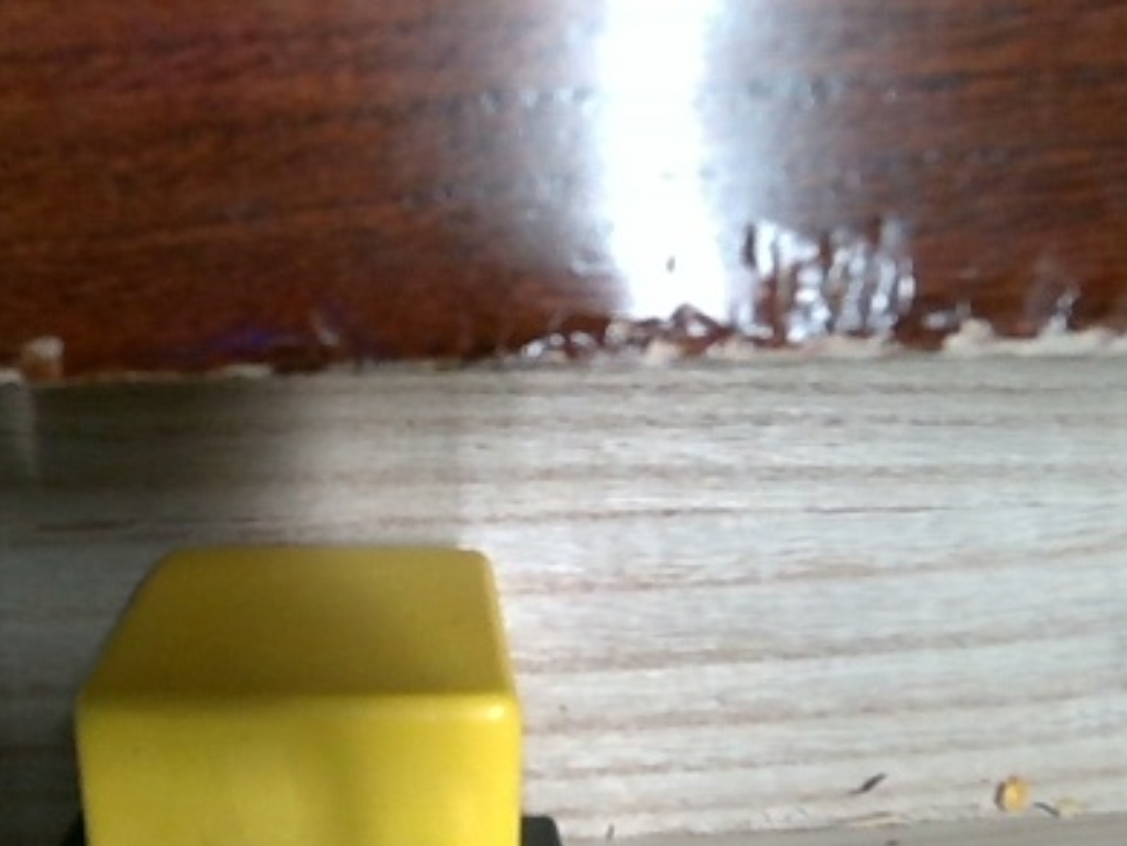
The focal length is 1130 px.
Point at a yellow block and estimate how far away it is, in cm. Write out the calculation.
Location: (296, 722)
Endpoints: (85, 805), (520, 805)
Span in pixels = 520 - 85 = 435 px
Physical span ≈ 4.8 cm
Distance from the camera = focal length · physical span / span in pixels = 1130 · 4.8 / 435 = 12.5 cm
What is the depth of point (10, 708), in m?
0.178
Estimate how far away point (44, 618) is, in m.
0.176
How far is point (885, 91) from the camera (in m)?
0.085
